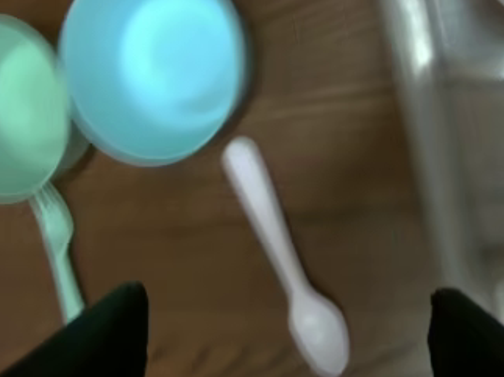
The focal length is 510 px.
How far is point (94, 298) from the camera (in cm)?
37.9
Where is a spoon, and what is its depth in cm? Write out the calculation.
Position in the image: (317, 326)
Edge pixels: (237, 139), (338, 374)
Span in pixels = √((338 - 237)² + (374 - 139)²) = 256 px
True span ≈ 16.4 cm
Depth = focal length × true span / span in pixels = 510 × 16.4 / 256 = 32.7 cm
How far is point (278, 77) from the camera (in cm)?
31.7
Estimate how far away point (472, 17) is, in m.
0.280
